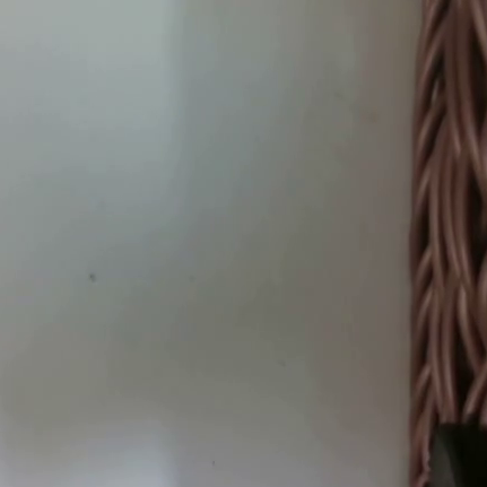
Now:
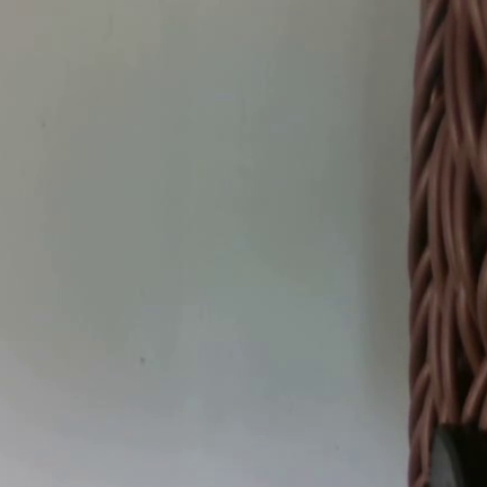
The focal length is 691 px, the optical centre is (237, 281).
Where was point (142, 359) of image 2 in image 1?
out of view
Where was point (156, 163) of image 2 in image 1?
out of view
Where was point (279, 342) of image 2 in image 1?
out of view
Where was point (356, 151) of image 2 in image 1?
out of view
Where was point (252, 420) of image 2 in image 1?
out of view
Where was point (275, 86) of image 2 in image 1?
out of view
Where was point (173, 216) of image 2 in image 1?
out of view
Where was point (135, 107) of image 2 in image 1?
out of view
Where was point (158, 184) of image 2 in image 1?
out of view
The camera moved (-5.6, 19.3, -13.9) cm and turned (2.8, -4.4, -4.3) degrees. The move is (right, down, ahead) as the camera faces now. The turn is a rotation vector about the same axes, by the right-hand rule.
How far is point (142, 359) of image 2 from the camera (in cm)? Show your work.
Match in image 1: out of view, so can't triangulate
Depth ≈ 26.0 cm
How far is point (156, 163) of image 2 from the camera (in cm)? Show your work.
Match in image 1: out of view, so can't triangulate
Depth ≈ 25.2 cm
